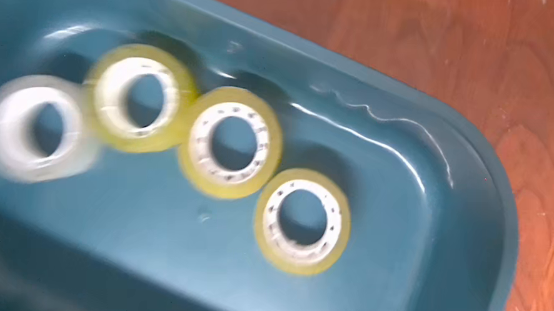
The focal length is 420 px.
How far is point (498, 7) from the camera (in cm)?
22.6
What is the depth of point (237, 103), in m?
0.197
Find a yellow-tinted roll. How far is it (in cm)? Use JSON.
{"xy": [132, 63], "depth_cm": 19.8}
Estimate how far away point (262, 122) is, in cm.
19.6
